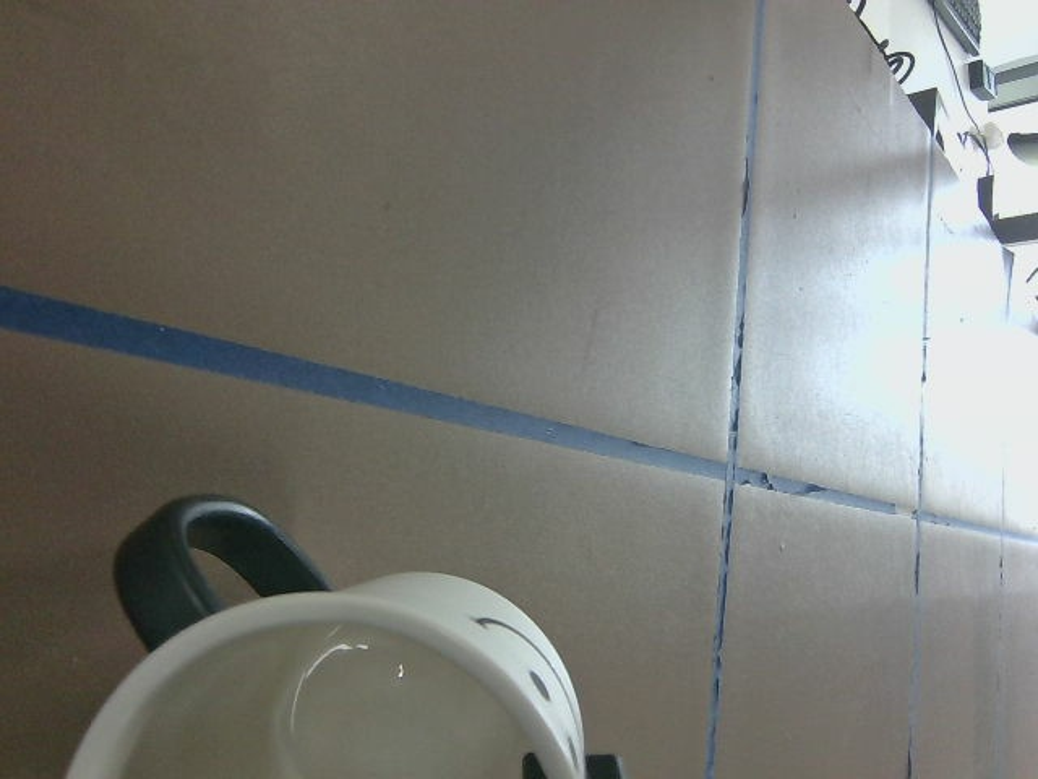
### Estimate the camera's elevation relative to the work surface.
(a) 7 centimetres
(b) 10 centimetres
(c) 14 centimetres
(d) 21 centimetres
(d) 21 centimetres

